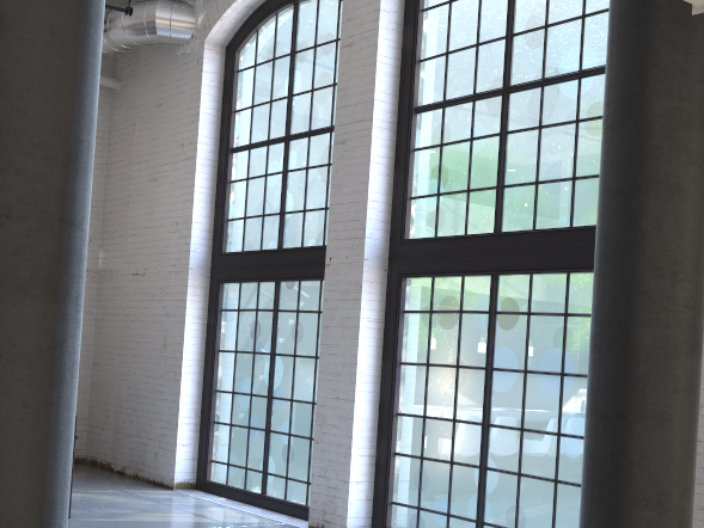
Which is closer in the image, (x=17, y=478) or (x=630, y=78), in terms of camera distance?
(x=17, y=478)

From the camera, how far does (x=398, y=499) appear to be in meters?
8.62

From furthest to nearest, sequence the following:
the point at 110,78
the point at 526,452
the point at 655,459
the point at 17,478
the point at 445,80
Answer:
the point at 110,78 → the point at 445,80 → the point at 526,452 → the point at 655,459 → the point at 17,478

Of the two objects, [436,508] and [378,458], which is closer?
[436,508]

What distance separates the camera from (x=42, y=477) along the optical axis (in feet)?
9.83

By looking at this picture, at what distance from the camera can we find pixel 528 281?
7711 millimetres

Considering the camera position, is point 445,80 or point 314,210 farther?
point 314,210

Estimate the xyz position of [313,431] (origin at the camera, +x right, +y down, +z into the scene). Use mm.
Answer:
(-351, 1542, 9677)

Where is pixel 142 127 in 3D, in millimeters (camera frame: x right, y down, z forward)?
(-2404, -1568, 12455)

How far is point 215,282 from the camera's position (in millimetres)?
11274

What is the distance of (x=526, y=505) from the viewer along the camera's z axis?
748 centimetres

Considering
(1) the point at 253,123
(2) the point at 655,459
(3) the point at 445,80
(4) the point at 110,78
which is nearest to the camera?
(2) the point at 655,459

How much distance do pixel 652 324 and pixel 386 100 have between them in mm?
4673

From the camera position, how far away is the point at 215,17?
11284 mm

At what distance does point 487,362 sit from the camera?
792 cm

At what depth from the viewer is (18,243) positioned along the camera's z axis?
2.97 meters

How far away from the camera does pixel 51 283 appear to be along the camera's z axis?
303 cm

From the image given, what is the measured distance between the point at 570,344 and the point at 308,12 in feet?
15.6

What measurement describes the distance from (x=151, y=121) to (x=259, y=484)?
4478mm

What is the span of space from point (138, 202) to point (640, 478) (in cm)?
870

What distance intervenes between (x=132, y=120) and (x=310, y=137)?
335cm

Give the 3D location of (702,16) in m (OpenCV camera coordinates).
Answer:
(1.62, -1.14, 4.90)

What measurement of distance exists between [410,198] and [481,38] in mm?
1413
